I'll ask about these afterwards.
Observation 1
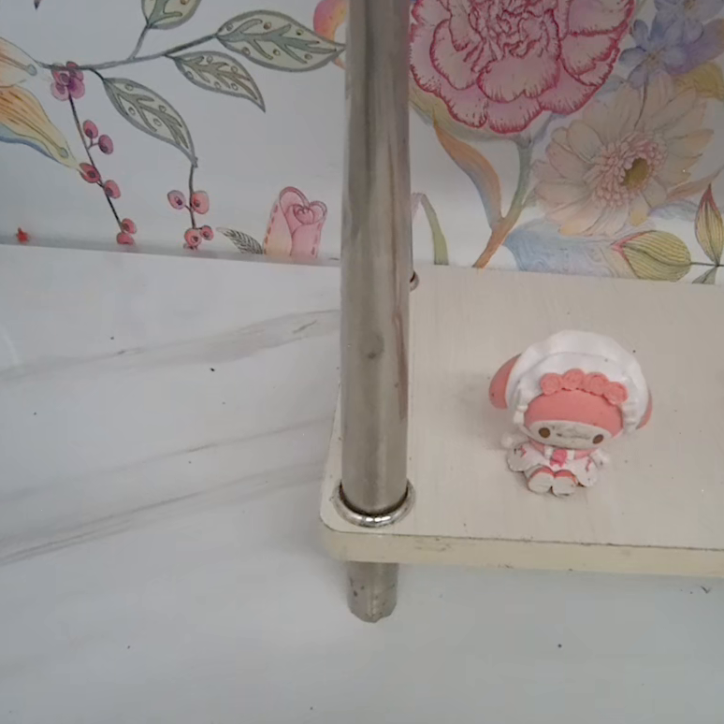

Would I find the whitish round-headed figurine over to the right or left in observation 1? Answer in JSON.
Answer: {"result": "right"}
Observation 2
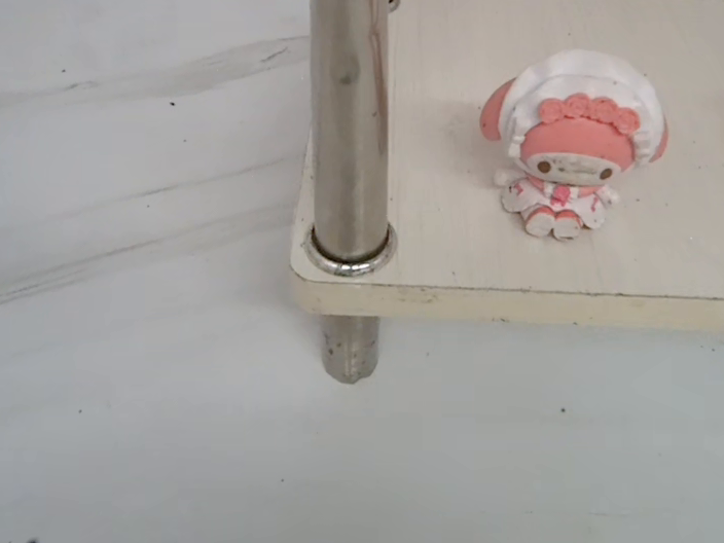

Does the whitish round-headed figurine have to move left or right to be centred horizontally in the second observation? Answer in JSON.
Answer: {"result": "left"}
